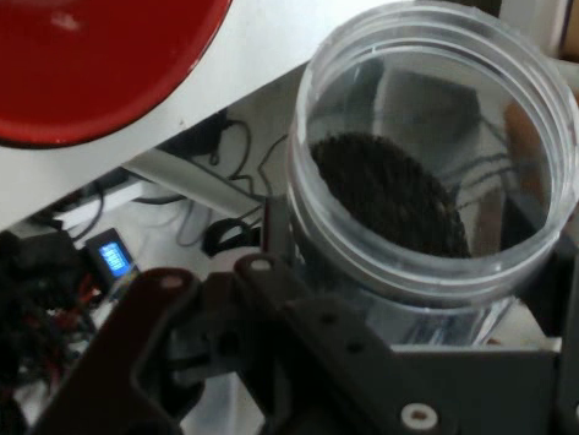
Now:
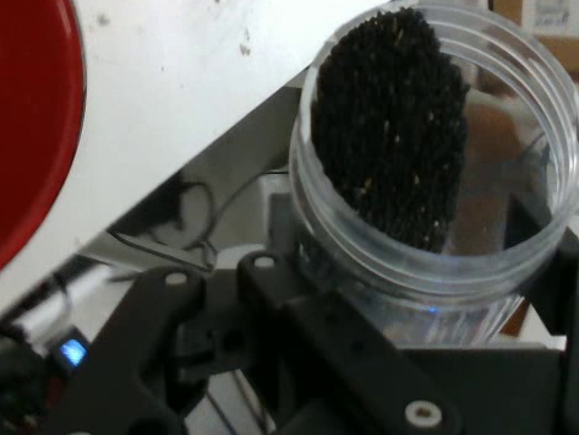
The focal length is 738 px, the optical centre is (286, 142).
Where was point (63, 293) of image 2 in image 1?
[100, 202]
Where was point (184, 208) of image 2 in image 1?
[222, 145]
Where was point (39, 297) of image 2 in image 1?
[76, 202]
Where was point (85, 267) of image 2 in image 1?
[125, 181]
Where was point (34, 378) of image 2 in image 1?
[71, 270]
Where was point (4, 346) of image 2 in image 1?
[46, 233]
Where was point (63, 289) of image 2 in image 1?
[100, 198]
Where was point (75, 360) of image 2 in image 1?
[112, 266]
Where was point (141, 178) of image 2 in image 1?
[249, 74]
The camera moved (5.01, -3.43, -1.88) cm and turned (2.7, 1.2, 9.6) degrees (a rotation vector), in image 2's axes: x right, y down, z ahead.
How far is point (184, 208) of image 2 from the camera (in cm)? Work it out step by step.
Match in image 1: (222, 145)
Lens distortion: small
With the camera's turn undone = (222, 145) rotated by (-2.7, -1.2, -9.6) degrees = (211, 192)
Shift in x = 211 − 184 = 27 px
Pixels from centre = 211 − 286 = -75 px
Depth = (focal length × move right − pixels from centre × move ahead) ÷ shift = (738 × 5.01 − (-75) × (-1.88)) ÷ 27 = (3697.38 − 141) ÷ 27 = 3556.38 ÷ 27 = 131.7 cm
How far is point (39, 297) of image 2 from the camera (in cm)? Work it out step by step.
Match in image 1: (76, 202)
Lens distortion: small
With the camera's turn undone = (76, 202) rotated by (-2.7, -1.2, -9.6) degrees = (74, 273)
Shift in x = 74 − 39 = 35 px
Pixels from centre = 74 − 286 = -212 px
Depth = (focal length × move right − pixels from centre × move ahead) ÷ shift = (738 × 5.01 − (-212) × (-1.88)) ÷ 35 = (3697.38 − 398.56) ÷ 35 = 3298.82 ÷ 35 = 94.3 cm
